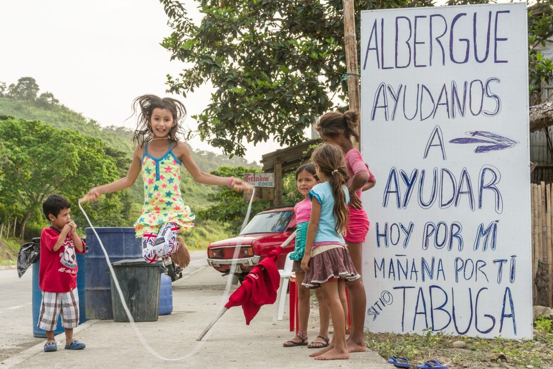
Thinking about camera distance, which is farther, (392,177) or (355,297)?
(392,177)

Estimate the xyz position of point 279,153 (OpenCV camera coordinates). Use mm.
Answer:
(75, -825, 17125)

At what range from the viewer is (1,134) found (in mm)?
40943

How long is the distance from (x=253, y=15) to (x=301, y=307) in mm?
8509

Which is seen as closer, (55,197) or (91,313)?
(55,197)

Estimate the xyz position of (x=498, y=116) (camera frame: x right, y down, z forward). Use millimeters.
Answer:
(2320, -710, 6795)

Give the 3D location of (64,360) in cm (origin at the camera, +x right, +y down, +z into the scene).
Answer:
(-186, 154, 572)

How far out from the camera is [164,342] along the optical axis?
6780 mm

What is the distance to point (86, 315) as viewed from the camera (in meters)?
8.76

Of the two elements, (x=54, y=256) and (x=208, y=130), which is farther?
(x=208, y=130)

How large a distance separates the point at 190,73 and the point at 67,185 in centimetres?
2831

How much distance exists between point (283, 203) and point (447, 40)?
55.7ft

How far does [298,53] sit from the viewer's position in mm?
12974

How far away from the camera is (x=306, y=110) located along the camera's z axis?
13.0 m

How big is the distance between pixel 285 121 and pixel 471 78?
256 inches

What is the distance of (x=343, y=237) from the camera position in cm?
593

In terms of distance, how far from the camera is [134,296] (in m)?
8.37

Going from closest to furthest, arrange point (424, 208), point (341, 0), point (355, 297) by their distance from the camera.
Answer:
point (355, 297), point (424, 208), point (341, 0)

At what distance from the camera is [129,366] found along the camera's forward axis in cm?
541

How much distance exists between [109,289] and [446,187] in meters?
4.60

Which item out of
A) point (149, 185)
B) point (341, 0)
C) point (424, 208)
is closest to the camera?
point (149, 185)

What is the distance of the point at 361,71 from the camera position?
23.7 ft

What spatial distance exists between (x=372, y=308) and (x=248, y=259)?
5.85m
